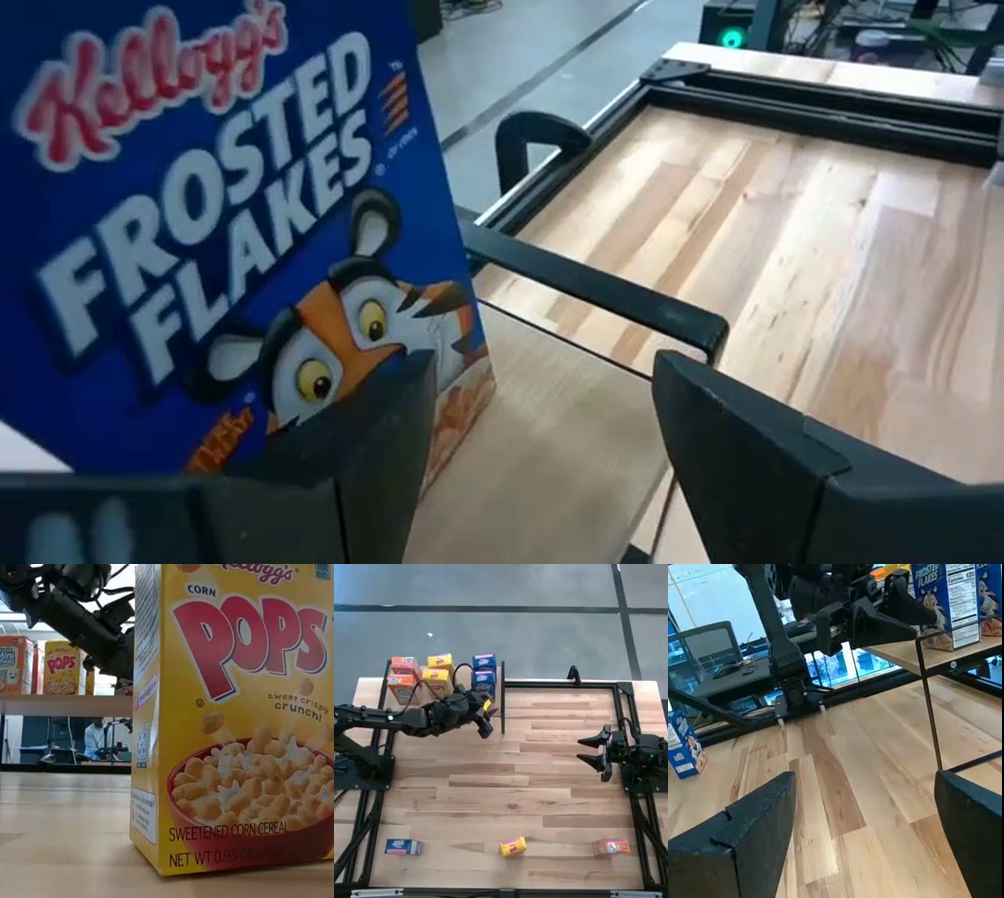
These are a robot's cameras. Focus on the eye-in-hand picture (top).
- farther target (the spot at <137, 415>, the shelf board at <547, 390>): shelf board at <547, 390>
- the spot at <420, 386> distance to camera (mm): 89
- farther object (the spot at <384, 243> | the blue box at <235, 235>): spot at <384, 243>
